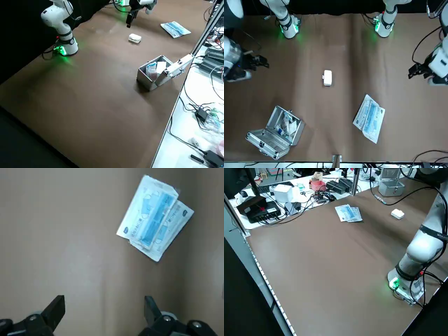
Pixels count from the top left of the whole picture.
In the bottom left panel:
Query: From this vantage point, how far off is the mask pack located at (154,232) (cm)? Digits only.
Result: 52.4
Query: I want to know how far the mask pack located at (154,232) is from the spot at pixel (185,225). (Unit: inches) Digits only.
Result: 5.4
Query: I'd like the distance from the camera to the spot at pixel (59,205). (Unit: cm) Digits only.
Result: 52.8
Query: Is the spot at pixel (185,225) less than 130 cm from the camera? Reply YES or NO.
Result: YES.
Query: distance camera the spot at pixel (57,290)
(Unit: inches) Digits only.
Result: 23.0
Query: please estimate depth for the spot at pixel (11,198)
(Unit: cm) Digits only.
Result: 52.2
